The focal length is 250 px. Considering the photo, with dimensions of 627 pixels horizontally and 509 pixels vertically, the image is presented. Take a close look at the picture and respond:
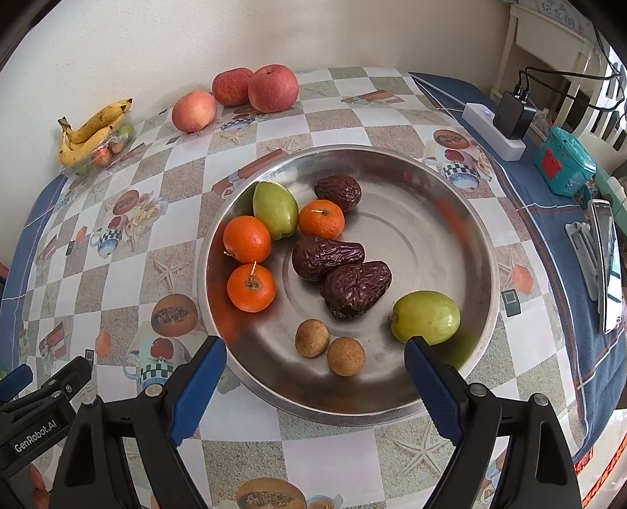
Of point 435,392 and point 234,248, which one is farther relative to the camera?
point 234,248

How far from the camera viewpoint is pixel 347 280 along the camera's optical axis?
0.531 ft

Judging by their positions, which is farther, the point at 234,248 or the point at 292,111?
the point at 292,111

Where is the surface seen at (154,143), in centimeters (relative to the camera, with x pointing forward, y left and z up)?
(33.5, 27.1, 19.6)

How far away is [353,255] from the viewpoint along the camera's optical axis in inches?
7.13

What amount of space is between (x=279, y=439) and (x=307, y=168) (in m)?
0.230

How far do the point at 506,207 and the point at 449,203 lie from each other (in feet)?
0.329

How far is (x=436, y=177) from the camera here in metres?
0.200

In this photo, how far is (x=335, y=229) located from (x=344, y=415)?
0.132m

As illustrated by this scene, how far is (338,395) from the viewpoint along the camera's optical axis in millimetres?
141

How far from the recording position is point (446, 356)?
5.67 inches

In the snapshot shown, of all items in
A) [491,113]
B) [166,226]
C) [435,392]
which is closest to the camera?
[435,392]

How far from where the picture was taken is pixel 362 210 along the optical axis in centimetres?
22.5

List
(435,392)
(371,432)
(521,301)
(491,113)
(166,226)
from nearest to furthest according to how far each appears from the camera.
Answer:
(435,392)
(371,432)
(521,301)
(166,226)
(491,113)

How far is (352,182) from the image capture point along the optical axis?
209 mm

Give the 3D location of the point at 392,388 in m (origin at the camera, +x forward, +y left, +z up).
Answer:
(0.142, -0.053, -0.088)

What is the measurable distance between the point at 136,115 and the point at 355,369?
0.615m

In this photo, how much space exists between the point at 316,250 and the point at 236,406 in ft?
0.426

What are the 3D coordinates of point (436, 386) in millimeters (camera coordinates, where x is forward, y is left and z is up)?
(73, -44, -46)

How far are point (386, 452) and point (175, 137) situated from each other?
0.479 metres

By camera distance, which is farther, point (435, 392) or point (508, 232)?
point (508, 232)

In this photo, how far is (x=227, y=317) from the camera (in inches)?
6.56

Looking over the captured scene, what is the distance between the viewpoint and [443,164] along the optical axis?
0.245 m
